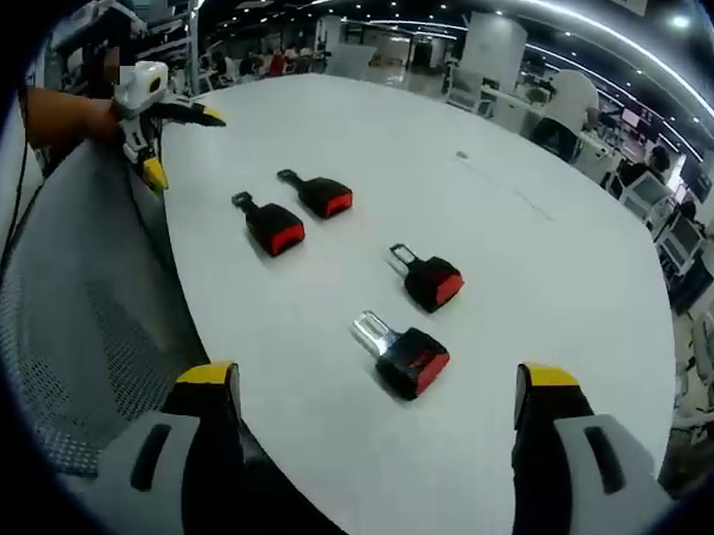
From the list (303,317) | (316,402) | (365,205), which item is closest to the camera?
(316,402)

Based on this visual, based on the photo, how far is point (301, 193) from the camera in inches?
15.47

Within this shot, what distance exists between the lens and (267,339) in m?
0.235

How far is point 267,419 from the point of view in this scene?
18.0cm

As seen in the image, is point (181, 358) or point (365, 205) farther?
point (365, 205)

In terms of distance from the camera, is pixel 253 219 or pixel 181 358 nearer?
pixel 181 358

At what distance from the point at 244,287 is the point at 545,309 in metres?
0.412

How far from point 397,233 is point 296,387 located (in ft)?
0.841

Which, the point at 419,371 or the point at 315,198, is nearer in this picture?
the point at 419,371

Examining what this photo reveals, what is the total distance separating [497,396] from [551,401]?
183mm

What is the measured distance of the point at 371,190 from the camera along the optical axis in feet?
1.472

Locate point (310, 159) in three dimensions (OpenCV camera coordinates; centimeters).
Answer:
(-10.0, -22.9, 50.3)

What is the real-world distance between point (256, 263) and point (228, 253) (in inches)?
1.90

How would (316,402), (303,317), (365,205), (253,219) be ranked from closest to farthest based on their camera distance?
(316,402) < (303,317) < (253,219) < (365,205)

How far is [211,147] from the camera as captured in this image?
0.533 metres

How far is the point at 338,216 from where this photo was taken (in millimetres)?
385

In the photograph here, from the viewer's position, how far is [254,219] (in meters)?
0.325

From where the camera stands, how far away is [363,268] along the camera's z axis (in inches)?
12.46

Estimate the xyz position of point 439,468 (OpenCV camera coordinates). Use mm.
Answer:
(68, 175, 160)

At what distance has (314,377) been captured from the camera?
0.704ft

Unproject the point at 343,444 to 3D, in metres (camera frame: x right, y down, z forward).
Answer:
(-0.013, 0.147, 0.174)

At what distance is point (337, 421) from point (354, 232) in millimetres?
252

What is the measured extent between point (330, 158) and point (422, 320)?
0.403 meters
